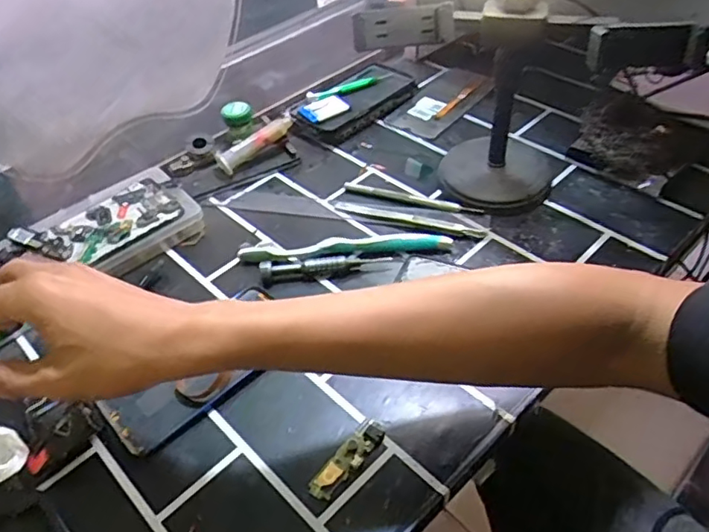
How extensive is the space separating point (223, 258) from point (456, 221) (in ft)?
0.70

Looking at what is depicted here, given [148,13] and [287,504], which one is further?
[148,13]

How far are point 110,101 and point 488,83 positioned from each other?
0.39 meters

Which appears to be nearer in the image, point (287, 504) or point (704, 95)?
point (287, 504)

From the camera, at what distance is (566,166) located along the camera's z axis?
0.58m

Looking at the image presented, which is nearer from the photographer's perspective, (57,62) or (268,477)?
(268,477)

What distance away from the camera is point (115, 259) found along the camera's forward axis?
51.6 centimetres

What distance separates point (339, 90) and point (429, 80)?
0.12m

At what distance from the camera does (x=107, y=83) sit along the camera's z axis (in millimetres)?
541

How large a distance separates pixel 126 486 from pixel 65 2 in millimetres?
381

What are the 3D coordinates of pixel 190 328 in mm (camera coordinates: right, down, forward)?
(-85, 33, 303)

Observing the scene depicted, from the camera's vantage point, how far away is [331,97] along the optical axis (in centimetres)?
64.9

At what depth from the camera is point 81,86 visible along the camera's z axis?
52.6 cm

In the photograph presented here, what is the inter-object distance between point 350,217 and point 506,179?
15.3cm

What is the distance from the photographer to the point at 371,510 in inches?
14.40

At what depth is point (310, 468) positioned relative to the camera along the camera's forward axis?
0.39 metres

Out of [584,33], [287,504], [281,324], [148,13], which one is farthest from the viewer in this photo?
[148,13]

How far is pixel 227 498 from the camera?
37.8 cm

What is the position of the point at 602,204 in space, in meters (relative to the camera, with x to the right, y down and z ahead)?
(0.228, -0.057, 0.539)

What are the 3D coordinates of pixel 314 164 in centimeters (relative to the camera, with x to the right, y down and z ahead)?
(-4.2, -10.7, 61.3)

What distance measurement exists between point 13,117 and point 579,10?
468mm

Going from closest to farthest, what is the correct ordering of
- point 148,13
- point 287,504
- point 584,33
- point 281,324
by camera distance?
point 281,324 < point 287,504 < point 584,33 < point 148,13

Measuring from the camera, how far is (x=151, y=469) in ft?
1.29
